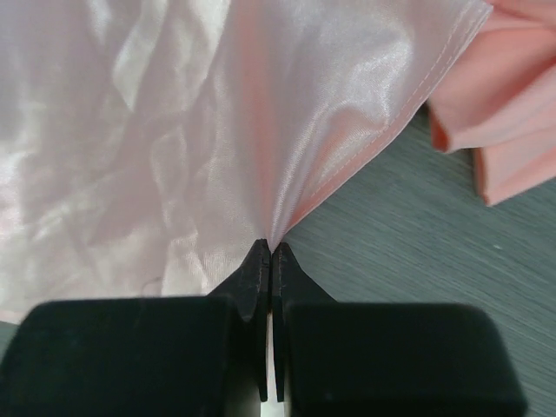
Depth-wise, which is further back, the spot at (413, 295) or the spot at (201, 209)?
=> spot at (413, 295)
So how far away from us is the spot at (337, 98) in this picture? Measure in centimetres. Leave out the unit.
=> 15.5
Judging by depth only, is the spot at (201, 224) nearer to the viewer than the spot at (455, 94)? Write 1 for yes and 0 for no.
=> 0
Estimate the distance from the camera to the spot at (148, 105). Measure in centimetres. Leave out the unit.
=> 17.8
